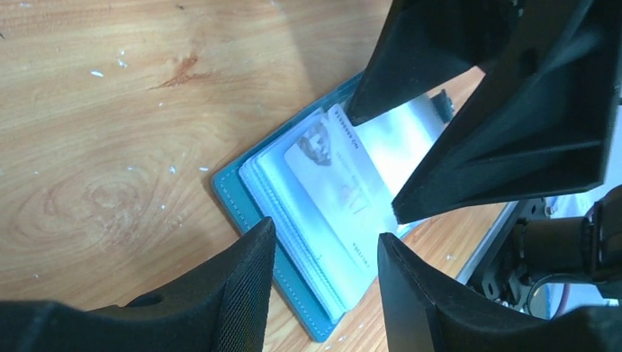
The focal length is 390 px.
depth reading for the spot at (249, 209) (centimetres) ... 18.1
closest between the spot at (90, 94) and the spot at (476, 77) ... spot at (90, 94)
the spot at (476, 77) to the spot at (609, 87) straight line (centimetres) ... 27.8
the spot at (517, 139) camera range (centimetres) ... 14.2
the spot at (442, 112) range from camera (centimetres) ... 25.5
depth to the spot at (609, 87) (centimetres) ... 11.7
